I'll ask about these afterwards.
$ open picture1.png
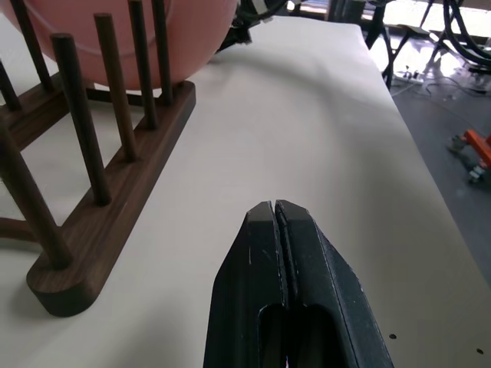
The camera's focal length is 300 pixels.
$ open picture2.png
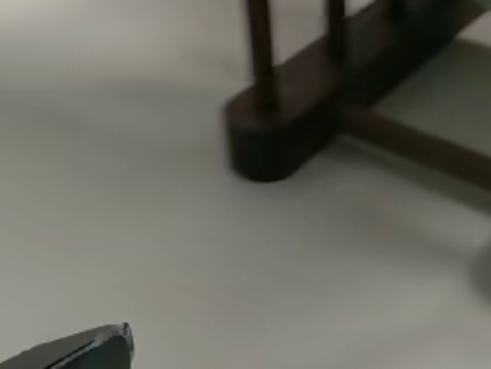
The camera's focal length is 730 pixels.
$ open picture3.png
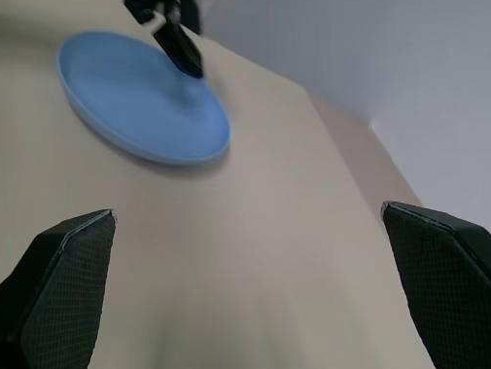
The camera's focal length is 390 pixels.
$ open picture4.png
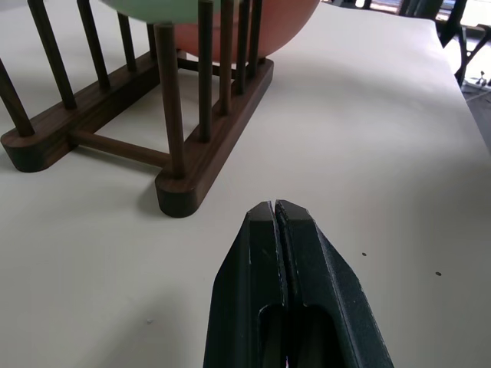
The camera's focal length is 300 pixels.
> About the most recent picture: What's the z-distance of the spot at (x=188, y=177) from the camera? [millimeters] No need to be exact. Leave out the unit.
163
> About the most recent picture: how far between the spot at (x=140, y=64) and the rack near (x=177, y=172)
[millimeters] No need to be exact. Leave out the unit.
171
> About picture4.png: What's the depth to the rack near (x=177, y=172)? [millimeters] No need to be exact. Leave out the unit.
159
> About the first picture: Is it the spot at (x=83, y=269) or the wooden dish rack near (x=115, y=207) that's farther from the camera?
wooden dish rack near (x=115, y=207)
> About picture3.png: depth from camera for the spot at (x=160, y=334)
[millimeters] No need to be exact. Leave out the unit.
243
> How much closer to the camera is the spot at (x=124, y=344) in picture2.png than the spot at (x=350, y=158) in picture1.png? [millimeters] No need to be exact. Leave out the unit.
134
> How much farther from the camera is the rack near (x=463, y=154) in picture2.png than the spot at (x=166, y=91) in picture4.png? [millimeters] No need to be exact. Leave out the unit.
78
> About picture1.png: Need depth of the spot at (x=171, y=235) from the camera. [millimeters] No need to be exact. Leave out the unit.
166
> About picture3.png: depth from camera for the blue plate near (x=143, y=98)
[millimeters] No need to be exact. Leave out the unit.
409
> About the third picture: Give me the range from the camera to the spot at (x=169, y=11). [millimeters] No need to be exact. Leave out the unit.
362
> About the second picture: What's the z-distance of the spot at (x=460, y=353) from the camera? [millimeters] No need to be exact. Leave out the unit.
173
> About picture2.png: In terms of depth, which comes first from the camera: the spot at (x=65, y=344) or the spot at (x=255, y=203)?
spot at (x=65, y=344)
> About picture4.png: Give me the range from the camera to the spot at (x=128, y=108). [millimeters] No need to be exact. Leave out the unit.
256
